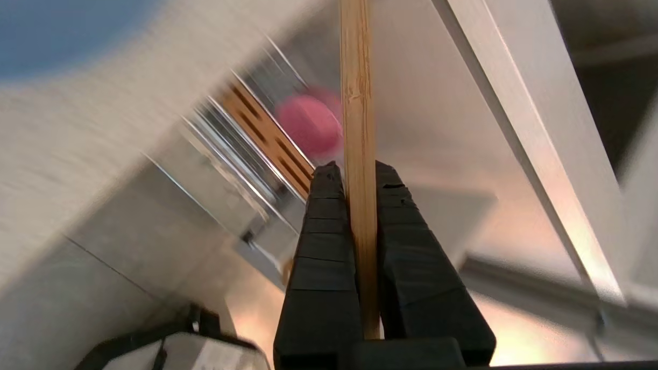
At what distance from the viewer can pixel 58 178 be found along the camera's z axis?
0.19m

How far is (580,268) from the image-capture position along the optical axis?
61.5 centimetres

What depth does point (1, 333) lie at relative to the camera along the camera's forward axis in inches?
33.53

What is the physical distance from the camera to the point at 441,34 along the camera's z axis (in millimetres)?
430

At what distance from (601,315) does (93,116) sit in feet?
2.66

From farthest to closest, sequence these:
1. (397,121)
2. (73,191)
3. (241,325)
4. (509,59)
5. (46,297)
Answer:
1. (241,325)
2. (46,297)
3. (397,121)
4. (509,59)
5. (73,191)

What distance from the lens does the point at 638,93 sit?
0.65 metres

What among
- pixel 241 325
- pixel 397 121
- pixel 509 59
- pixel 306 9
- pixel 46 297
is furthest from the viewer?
pixel 241 325

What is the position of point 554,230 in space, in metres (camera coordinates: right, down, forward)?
(0.373, 0.076, 0.578)

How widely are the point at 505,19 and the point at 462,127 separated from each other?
0.18 meters

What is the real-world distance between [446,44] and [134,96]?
36.9cm

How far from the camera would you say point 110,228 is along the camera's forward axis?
94.4 centimetres

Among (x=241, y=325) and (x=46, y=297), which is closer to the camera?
(x=46, y=297)

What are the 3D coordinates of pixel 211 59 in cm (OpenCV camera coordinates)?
(-7.6, -8.0, 22.6)

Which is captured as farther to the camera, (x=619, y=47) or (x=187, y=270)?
(x=187, y=270)

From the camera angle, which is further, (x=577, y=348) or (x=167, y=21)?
(x=577, y=348)

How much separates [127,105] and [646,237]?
770mm

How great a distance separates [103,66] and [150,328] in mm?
1019

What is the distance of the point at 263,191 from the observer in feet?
2.04

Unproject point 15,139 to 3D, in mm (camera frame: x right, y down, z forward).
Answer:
(-161, -24, 178)

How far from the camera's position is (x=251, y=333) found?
3.785 ft

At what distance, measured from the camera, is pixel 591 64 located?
0.78 meters

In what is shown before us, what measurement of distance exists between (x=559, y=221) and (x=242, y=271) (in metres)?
0.89
